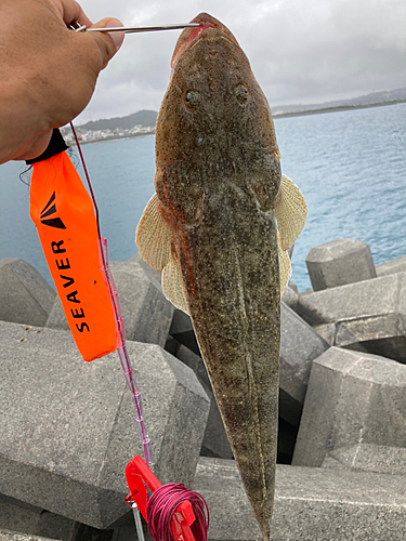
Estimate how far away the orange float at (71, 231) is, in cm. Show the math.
Endpoints: (43, 152), (112, 352)
Physical size ≈ 21.8 cm
Size in pixels = √((112 − 43)² + (352 − 152)²) = 212 px
Focal length ≈ 420 px
Distance = focal length × physical size / size in pixels = 420 × 21.8 / 212 = 43.2 cm
